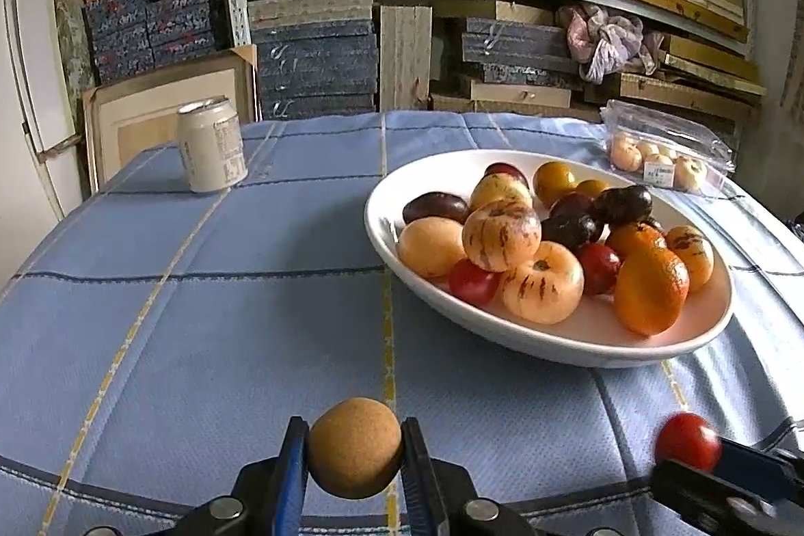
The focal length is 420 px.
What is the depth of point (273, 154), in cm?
46.7
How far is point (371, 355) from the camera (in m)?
0.215
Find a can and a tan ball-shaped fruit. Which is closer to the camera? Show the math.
Can: at (211, 145), depth ≈ 35.8 cm
Tan ball-shaped fruit: at (355, 448), depth ≈ 10.2 cm
Compare the depths: 10.2 < 35.8
Closer: tan ball-shaped fruit
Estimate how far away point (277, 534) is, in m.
0.071
